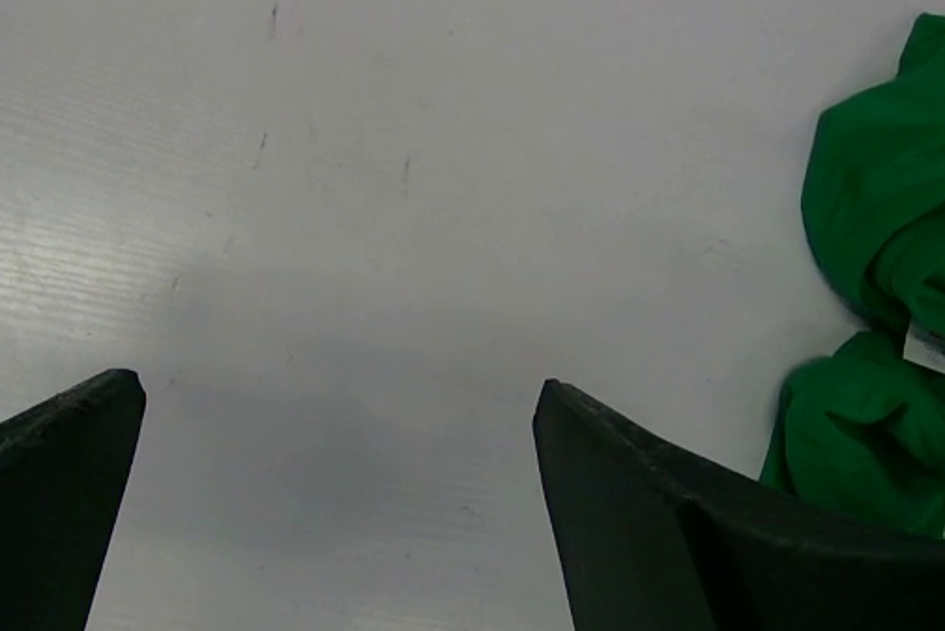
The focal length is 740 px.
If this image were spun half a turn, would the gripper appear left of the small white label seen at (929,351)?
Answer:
no
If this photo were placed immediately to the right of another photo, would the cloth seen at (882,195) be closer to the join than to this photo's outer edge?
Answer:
no
